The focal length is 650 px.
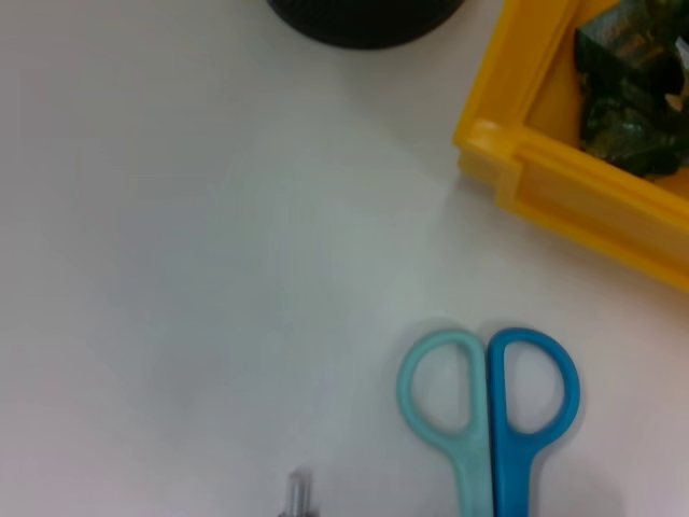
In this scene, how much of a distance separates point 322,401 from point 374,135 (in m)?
0.09

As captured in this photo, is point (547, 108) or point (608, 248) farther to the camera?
point (547, 108)

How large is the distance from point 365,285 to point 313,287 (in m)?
0.02

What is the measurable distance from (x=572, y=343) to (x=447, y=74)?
93mm

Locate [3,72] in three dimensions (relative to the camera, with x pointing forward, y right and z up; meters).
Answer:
(0.221, -0.117, 0.063)

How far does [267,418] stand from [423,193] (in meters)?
0.08

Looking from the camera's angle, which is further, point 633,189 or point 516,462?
point 516,462

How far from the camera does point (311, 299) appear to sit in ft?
0.66

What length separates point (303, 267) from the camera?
0.20 metres

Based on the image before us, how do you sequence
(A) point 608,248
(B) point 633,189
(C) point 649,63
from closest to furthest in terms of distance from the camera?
(B) point 633,189 → (A) point 608,248 → (C) point 649,63

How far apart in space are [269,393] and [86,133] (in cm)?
10.4

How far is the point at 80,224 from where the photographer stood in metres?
0.21

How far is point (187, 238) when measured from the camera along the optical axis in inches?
8.16

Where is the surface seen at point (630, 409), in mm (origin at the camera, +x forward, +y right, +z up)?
(190, 80, -43)

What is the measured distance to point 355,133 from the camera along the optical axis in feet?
0.69

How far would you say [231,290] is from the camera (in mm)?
203

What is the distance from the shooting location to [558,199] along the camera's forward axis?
6.30 inches

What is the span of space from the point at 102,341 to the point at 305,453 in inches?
2.81

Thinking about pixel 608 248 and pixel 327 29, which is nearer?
pixel 608 248

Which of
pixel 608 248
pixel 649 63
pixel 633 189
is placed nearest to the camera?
pixel 633 189

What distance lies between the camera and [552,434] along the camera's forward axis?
18.6 centimetres

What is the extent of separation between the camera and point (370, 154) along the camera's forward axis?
209 mm

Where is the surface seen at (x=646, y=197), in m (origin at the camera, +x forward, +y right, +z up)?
(0.141, 0.063, 0.013)
